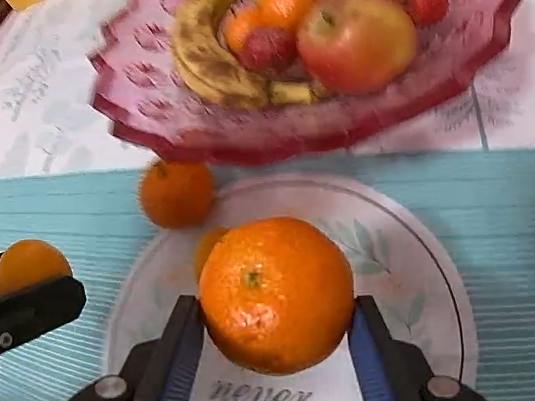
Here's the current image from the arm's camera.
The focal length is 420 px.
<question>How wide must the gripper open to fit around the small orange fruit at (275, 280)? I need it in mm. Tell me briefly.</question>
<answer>That'd be about 42mm.</answer>
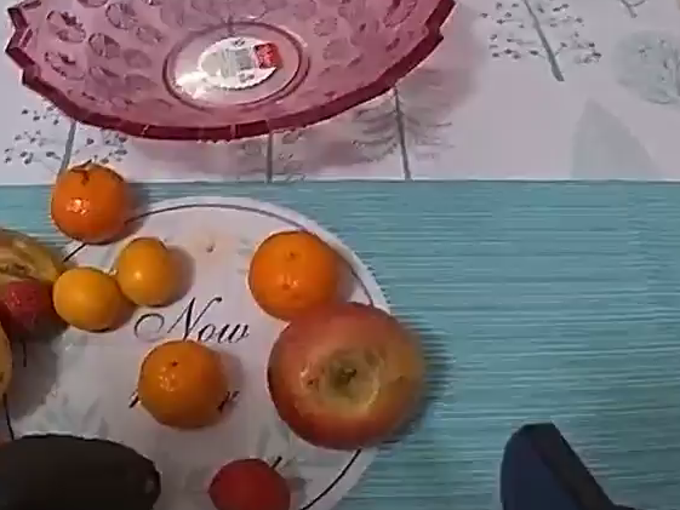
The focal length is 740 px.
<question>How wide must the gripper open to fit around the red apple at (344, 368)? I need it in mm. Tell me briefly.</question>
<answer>That'd be about 66mm.</answer>
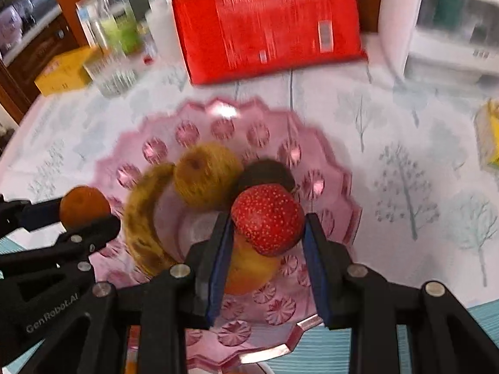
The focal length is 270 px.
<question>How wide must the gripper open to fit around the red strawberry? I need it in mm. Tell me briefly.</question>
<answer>That'd be about 32mm.</answer>
